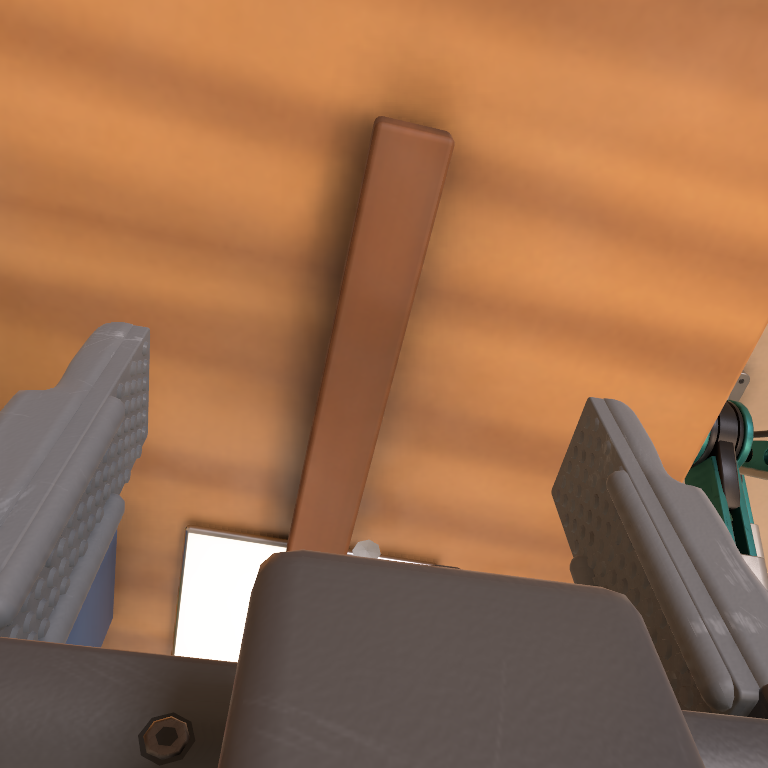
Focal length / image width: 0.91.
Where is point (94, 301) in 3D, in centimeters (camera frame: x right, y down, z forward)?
(-9.2, -2.6, 22.4)

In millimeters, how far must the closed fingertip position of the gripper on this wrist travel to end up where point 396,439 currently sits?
95

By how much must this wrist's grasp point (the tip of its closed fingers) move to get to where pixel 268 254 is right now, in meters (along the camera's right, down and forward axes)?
(-0.032, -0.047, 0.059)

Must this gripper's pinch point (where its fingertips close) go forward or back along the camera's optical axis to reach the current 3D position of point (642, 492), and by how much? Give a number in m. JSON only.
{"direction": "back", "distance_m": 0.031}

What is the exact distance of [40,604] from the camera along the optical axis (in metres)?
0.103

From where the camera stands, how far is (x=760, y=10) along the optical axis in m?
0.187

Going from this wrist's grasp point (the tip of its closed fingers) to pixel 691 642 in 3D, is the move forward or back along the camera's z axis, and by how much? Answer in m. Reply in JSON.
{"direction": "back", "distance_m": 0.058}

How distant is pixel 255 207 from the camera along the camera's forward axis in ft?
0.690

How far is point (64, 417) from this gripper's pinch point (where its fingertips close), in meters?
0.065

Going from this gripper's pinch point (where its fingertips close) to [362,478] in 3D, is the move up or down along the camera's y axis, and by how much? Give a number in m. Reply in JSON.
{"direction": "down", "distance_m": 0.025}

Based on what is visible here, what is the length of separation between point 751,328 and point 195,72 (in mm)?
189

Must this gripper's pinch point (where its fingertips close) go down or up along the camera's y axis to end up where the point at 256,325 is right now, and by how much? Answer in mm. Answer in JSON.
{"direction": "up", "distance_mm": 26}

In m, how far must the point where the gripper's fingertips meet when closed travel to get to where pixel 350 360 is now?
0.062

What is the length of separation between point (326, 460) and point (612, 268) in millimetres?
111

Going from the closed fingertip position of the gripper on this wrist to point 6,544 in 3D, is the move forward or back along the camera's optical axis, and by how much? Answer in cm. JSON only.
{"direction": "back", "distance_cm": 6.8}

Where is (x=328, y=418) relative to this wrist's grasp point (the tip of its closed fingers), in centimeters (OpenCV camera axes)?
(-1.4, 0.4, 7.0)

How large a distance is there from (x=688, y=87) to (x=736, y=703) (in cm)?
16.6

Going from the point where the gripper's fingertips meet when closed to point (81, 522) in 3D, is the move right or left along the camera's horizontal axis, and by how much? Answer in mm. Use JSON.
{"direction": "left", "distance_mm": 46}

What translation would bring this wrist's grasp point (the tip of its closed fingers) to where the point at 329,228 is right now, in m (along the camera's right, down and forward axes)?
(-0.012, -0.054, 0.056)

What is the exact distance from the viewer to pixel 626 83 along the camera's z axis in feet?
0.640
